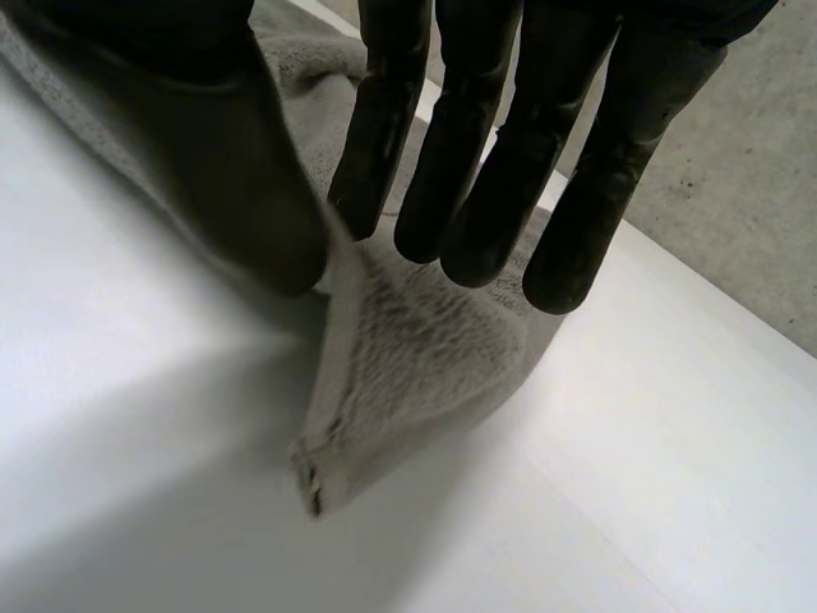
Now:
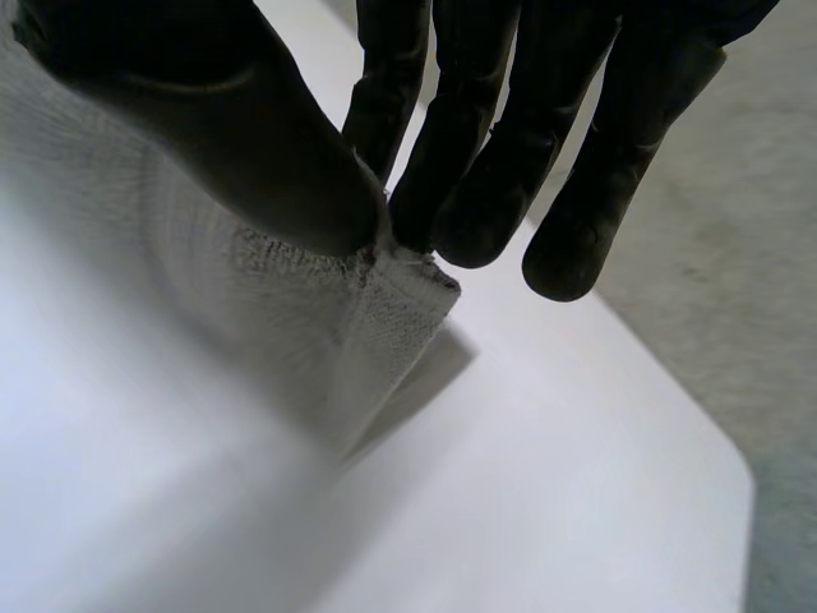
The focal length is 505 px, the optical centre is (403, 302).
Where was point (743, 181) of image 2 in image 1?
out of view
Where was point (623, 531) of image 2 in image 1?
out of view
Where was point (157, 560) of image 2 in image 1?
out of view
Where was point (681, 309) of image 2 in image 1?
out of view
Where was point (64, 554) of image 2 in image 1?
out of view
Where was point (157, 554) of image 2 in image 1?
out of view
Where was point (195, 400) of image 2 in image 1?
[493, 421]
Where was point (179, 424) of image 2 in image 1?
[489, 456]
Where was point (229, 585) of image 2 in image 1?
out of view
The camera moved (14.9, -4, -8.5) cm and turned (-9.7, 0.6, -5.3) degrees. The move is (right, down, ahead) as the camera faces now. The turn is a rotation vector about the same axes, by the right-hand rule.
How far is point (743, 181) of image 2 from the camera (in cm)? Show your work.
Match in image 1: out of view, so can't triangulate
Estimated depth ≈ 55.0 cm
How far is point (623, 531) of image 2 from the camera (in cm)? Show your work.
Match in image 1: out of view, so can't triangulate
Estimated depth ≈ 41.6 cm
